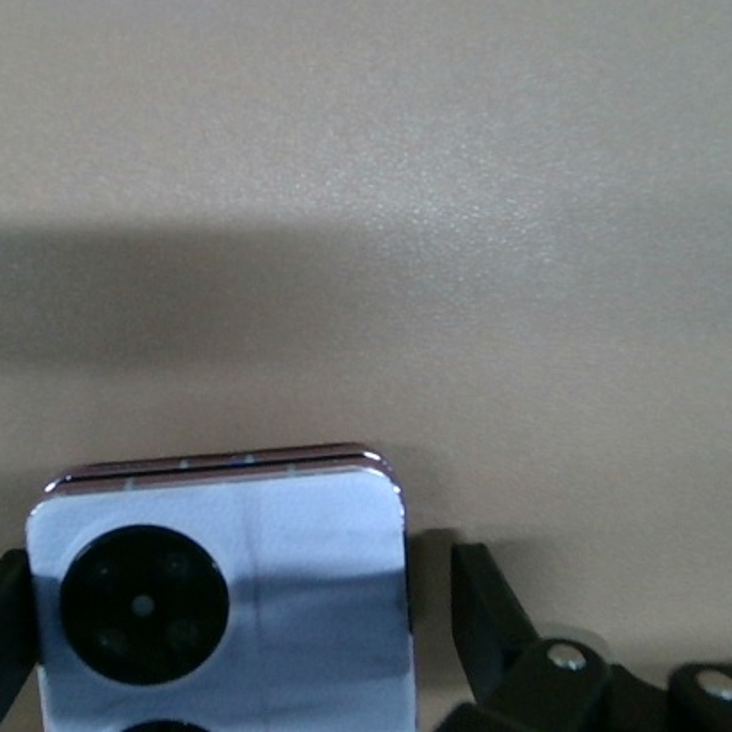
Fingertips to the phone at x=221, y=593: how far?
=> 30 mm, roughly.
